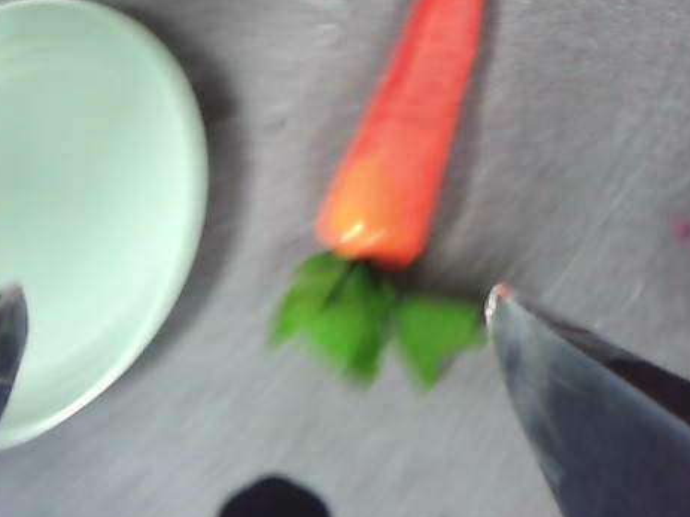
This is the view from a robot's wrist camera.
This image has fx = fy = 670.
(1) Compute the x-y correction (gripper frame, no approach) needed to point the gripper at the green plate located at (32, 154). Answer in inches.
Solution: 4.4 in left; 1.5 in down
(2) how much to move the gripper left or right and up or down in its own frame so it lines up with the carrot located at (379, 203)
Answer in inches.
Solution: 1.6 in right; 0.9 in down
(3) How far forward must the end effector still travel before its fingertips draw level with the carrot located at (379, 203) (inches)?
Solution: Roughly 4.0 in
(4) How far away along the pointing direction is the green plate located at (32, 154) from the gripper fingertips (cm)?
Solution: Roughly 19.6 cm
